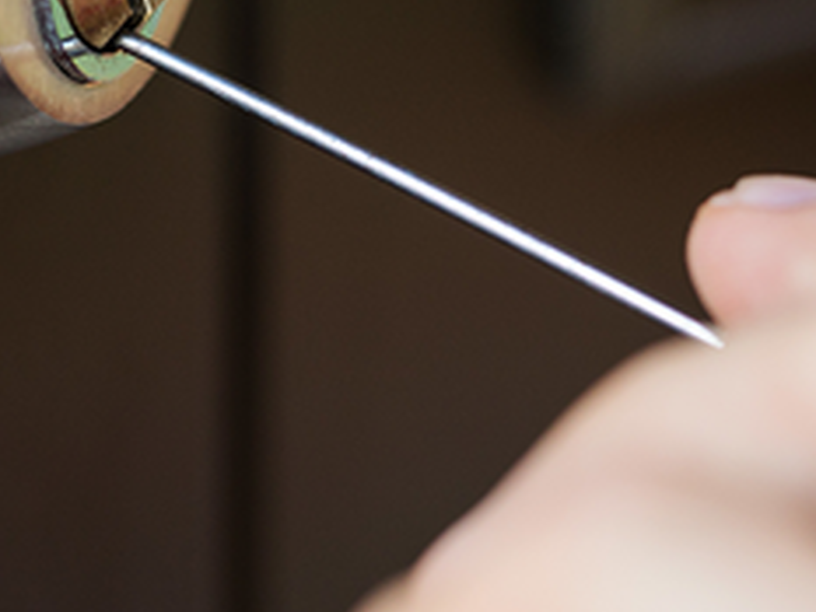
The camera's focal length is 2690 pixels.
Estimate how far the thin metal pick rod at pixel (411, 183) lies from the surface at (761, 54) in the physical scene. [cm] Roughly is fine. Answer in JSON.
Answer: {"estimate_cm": 5}
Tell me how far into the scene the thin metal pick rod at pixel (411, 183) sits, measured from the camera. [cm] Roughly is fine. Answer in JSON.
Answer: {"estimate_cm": 19}
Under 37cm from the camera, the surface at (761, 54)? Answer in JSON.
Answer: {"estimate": true}
